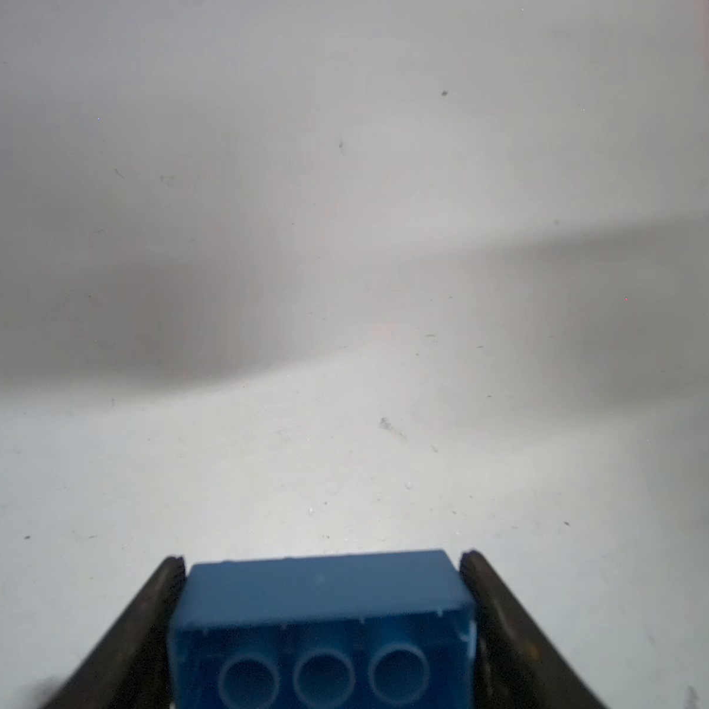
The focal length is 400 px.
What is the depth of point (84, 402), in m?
0.166
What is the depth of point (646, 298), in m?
0.268
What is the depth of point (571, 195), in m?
0.253
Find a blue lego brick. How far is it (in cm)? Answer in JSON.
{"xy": [321, 631], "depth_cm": 7.1}
